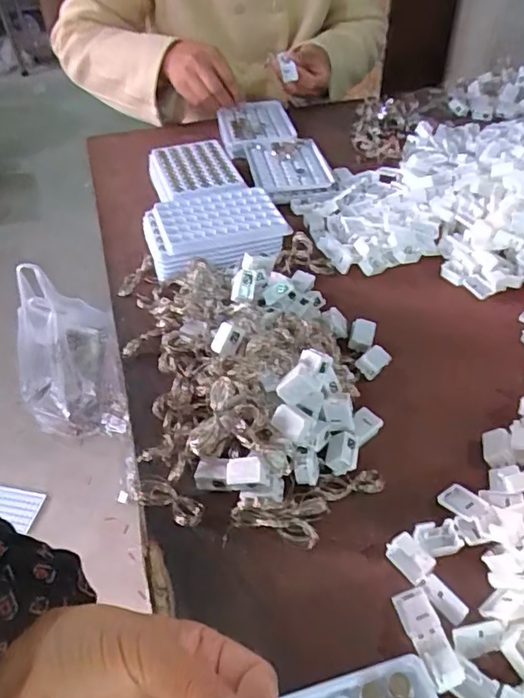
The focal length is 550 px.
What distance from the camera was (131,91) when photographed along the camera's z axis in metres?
0.814

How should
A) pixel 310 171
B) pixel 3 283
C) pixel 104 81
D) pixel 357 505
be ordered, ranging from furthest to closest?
pixel 3 283, pixel 104 81, pixel 310 171, pixel 357 505

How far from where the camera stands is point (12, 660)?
0.779ft

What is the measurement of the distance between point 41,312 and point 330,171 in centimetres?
78.5

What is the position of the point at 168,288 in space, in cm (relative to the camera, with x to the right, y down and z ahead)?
(-9.0, -5.8, 53.0)

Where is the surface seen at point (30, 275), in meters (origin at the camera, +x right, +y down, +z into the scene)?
(-0.473, -0.150, 1.119)

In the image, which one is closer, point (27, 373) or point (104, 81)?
point (104, 81)

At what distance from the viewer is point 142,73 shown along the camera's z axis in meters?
0.788

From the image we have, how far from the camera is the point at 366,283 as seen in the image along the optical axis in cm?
54.0

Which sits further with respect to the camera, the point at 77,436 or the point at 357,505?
the point at 77,436

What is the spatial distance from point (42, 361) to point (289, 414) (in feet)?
3.598

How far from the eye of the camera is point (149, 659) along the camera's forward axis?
222mm

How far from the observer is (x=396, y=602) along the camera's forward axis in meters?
0.325

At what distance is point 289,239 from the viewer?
1.808 feet

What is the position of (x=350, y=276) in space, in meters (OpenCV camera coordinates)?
(0.089, -0.073, 0.554)

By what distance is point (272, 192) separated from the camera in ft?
2.110

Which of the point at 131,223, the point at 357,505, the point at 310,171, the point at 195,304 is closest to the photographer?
the point at 357,505

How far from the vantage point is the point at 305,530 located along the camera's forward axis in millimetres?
353

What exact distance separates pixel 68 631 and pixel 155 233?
40.3cm

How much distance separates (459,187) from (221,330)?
351mm

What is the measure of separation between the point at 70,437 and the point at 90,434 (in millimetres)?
52

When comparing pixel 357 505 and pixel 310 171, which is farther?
pixel 310 171

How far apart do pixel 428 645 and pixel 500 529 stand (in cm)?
8.7
